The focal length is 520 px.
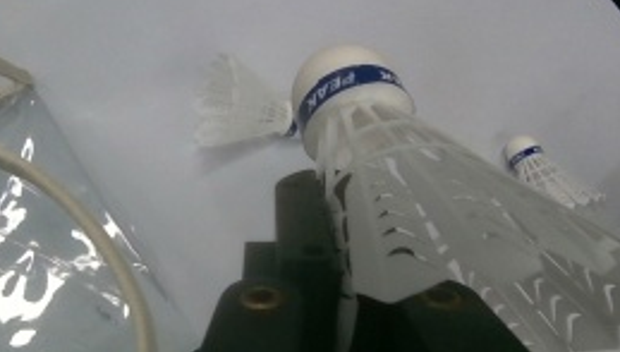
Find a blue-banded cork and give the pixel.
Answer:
(350,87)

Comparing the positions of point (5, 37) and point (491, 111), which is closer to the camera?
point (5, 37)

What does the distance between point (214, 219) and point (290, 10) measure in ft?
0.593

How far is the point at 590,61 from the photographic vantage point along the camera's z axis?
511 mm

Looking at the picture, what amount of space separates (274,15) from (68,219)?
8.54 inches

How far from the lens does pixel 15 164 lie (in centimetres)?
13.4

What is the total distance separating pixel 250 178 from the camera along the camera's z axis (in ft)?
1.190

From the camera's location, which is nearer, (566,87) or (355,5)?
(355,5)

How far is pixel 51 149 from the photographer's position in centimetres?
32.0

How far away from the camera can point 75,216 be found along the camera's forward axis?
12.9 cm

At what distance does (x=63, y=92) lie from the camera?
0.334 meters

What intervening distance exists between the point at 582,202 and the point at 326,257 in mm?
360

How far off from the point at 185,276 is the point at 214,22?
0.189m

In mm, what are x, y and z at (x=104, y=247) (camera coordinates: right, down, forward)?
(-52, 18, 127)

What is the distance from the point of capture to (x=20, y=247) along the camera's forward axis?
0.981 ft

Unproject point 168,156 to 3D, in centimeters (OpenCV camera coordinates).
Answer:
(-9.6, -1.3, 34.7)

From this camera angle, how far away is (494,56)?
0.473 meters

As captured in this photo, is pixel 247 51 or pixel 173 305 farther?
pixel 247 51
